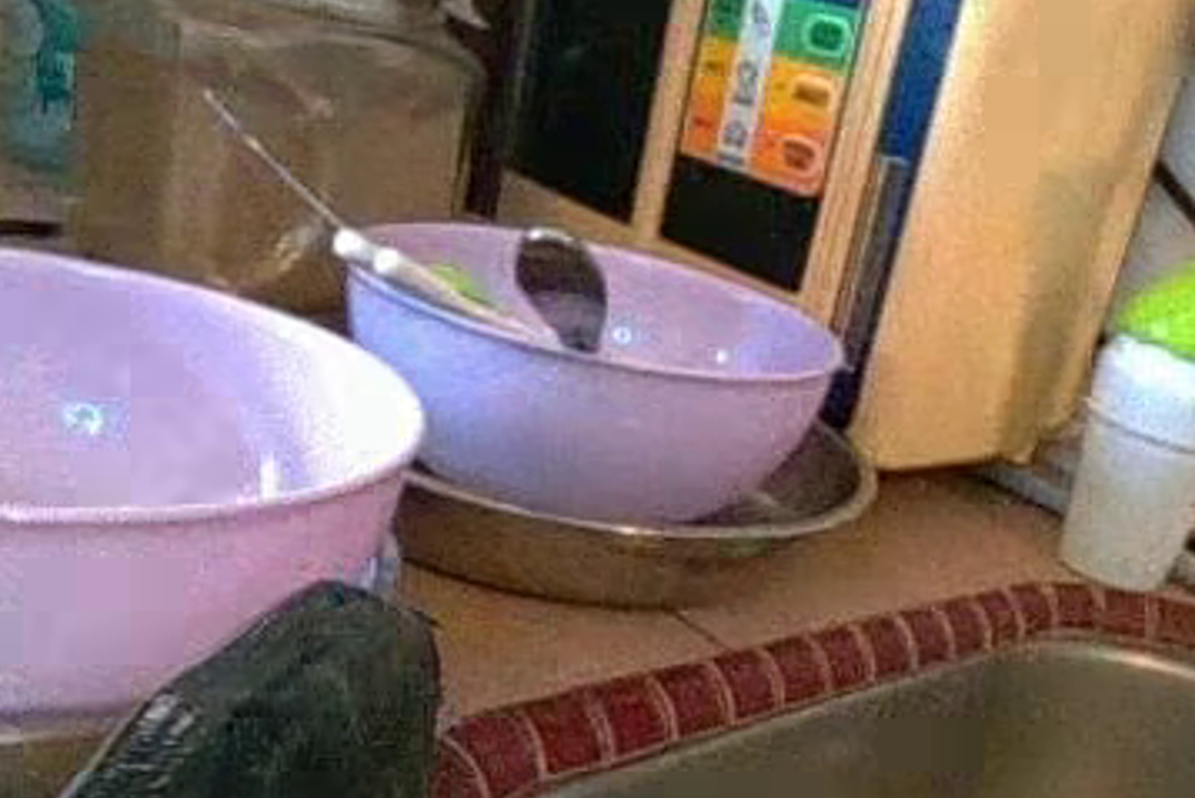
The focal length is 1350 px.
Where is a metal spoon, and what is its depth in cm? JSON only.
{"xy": [559, 275], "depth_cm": 34.1}
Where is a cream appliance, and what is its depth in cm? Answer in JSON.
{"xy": [862, 8], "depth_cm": 40.9}
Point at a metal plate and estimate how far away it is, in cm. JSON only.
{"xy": [462, 532], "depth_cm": 31.9}
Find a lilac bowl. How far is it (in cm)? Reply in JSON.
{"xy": [145, 455], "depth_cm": 27.0}
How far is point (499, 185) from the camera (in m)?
0.53
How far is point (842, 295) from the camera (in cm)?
42.8
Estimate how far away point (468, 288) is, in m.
0.40
